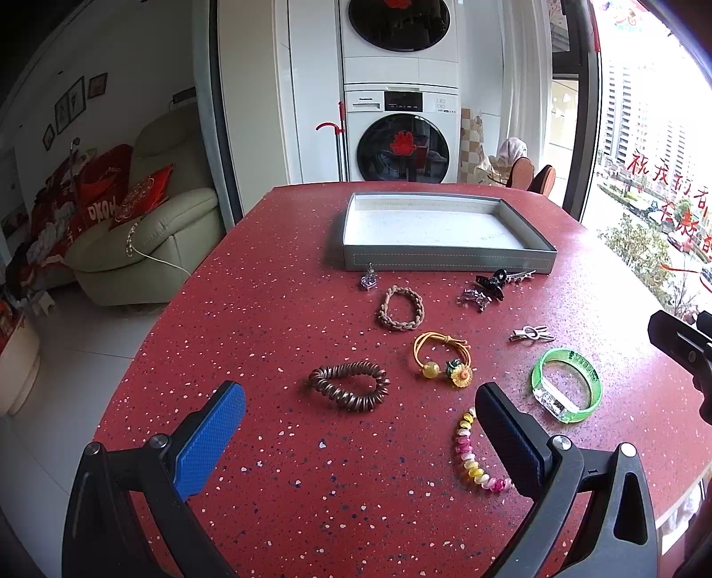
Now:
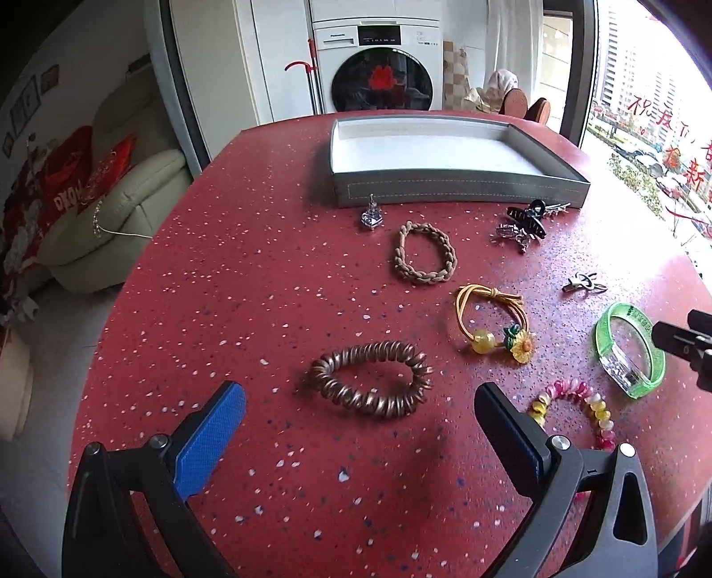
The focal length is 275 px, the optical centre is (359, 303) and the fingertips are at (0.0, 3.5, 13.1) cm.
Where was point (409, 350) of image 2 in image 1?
[375, 367]
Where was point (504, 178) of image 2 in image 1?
[479, 252]
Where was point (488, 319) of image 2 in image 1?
[440, 356]
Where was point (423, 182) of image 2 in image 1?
[413, 255]
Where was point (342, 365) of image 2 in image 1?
[332, 375]
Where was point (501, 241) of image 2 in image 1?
[465, 302]
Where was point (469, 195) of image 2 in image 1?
[447, 266]
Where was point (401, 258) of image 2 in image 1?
[383, 312]
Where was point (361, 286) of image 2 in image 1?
[353, 329]
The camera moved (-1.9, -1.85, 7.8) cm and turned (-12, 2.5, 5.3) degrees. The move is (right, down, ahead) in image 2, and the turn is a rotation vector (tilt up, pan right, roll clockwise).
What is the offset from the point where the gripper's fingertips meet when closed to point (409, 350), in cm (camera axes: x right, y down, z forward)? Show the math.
Match in image 1: (375, 367)
Lens distortion: small
With the camera's turn undone = (375, 367) rotated by (12, -2.5, -5.3) degrees = (366, 307)
Parallax in x = 366 - 409 = -43 px
Pixels from centre = 366 - 359 = 7 px
Depth = (focal length * move right - pixels from centre * move ahead) / parallax = (275 * (-1.9) - 7 * 7.8) / (-43) = (-522.5 - 54.6) / (-43) = -577.1 / (-43) = 13.4 cm
Right of the camera = (x - centre x) * depth / focal length = (409 - 359) * 13.4 / 275 = 2.4 cm
Down from the camera = (y - centre y) * depth / focal length = (350 - 303) * 13.4 / 275 = 2.3 cm
Offset = (right, down, depth) - fingertips = (2.4, 2.3, 13.4) - (0.0, 3.5, 13.1) = (2.4, -1.2, 0.3) cm
Between the fingers? maybe
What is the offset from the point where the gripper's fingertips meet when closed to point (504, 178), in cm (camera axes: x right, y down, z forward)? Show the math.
Match in image 1: (479, 252)
Lens distortion: too large to triangulate
Estimated depth: about 21.4 cm
Right of the camera: about 13.7 cm
Down from the camera: about -11.8 cm
Offset = (right, down, depth) - fingertips = (13.7, -11.8, 21.4) - (0.0, 3.5, 13.1) = (13.7, -15.3, 8.3) cm
Between the fingers? no
